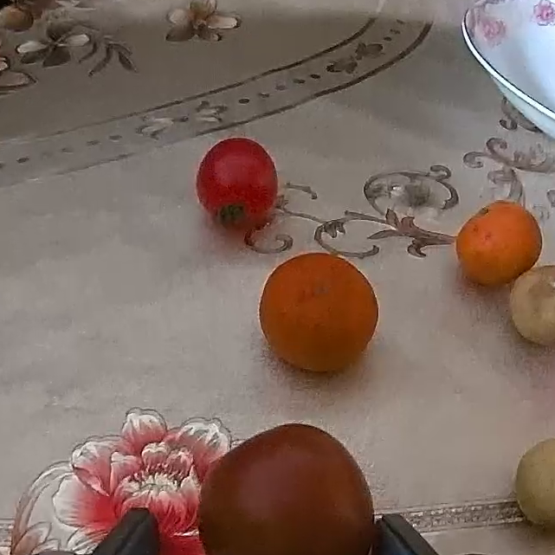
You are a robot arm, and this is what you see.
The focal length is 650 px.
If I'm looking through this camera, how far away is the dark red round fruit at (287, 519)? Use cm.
Roughly 13.4cm from the viewpoint.

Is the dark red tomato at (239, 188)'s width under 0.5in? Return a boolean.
False

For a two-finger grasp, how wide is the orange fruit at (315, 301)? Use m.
Best guess: 0.035m.

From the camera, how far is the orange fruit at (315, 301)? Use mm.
I'd estimate 182mm.

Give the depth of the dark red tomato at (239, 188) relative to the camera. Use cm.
Maybe 21.9cm.

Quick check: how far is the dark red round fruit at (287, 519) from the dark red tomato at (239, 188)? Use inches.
Somewhere around 5.1in.

